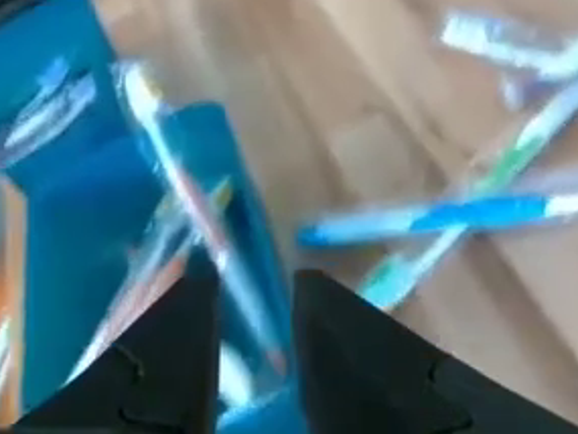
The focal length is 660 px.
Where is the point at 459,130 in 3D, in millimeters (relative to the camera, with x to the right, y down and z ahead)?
(91, -48, 374)

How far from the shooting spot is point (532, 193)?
0.335 m

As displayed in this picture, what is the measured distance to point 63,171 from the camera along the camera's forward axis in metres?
0.369

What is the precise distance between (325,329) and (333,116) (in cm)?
33.7

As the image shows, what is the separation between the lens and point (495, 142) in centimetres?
36.1

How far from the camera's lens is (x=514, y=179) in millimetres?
343

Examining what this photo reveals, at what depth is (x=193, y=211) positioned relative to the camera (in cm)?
33.8

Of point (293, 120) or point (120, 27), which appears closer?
point (293, 120)

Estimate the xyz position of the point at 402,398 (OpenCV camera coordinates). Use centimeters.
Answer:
(1.1, 1.8, 6.7)

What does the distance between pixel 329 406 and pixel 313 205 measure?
0.965 feet

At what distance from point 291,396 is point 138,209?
19.0 centimetres

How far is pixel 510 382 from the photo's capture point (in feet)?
0.949

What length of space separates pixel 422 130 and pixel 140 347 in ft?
1.073

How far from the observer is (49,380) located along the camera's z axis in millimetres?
298

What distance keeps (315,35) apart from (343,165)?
12.6 cm

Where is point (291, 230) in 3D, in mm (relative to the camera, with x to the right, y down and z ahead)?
(0, 7, 372)

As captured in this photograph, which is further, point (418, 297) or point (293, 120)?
point (293, 120)

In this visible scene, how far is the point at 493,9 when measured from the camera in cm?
41.9

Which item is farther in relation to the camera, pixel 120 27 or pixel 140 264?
pixel 120 27

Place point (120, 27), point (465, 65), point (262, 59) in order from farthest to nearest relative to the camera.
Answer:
point (120, 27), point (262, 59), point (465, 65)

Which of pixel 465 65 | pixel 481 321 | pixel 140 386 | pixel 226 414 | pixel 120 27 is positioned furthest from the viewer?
pixel 120 27

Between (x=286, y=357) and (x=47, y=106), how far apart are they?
32.2cm

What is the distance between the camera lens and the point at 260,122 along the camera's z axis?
0.434m
